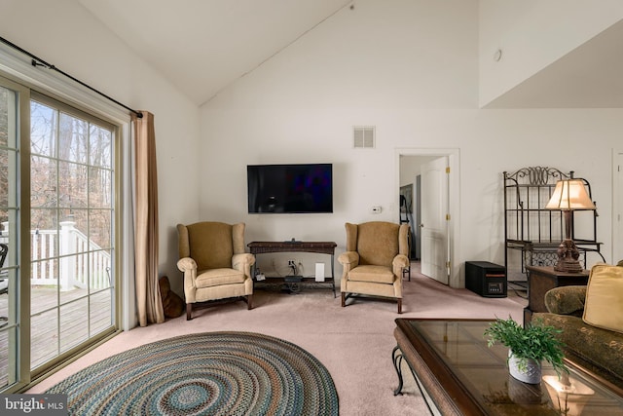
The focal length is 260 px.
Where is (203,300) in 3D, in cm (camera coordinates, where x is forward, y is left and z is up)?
(271, 113, -98)

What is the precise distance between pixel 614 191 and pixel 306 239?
4535mm

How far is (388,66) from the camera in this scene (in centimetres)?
377

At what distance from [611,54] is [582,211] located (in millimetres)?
2272

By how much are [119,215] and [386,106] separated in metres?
3.65

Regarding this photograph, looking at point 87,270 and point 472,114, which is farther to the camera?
point 472,114

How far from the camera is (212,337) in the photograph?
88.3 inches

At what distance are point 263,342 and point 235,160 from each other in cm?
266

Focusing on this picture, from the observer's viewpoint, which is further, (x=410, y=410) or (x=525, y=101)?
(x=525, y=101)

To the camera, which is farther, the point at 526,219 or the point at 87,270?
the point at 526,219

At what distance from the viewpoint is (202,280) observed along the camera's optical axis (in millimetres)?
2693

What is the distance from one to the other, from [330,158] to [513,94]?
2.53m

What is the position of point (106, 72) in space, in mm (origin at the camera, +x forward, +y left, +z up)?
(2193, 1752, 1157)

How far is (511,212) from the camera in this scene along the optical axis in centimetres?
379

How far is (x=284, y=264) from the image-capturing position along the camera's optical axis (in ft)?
12.8

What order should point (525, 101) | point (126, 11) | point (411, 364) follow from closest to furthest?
point (411, 364)
point (126, 11)
point (525, 101)

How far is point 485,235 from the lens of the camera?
3.83 m

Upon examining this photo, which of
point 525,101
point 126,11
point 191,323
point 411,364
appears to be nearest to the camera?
point 411,364

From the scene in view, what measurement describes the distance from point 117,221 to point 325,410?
238cm

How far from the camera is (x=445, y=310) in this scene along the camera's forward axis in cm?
292

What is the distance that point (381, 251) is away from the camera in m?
3.36

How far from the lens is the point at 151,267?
100 inches

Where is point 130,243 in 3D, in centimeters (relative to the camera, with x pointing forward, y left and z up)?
(249, 175, -34)
